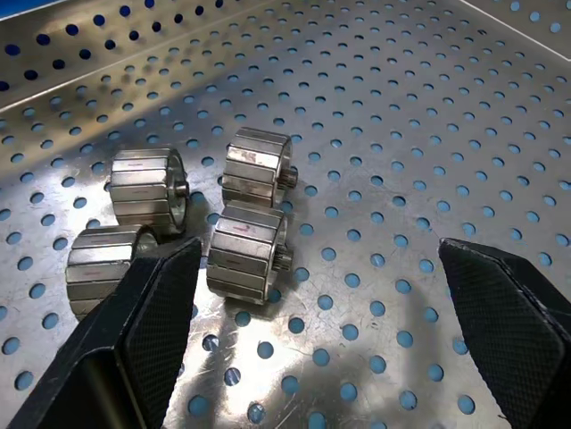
| estimated depth of the spot at pixel x=521, y=88 (cm) | 21 |
| estimated depth of the spot at pixel x=432, y=118 (cm) | 20 |
| the spot at pixel x=42, y=347/the spot at pixel x=219, y=13 farther from lens | spot at pixel x=219, y=13 |
| range delta the spot at pixel x=393, y=220 minus the spot at pixel x=289, y=316 (cm) | 2 |
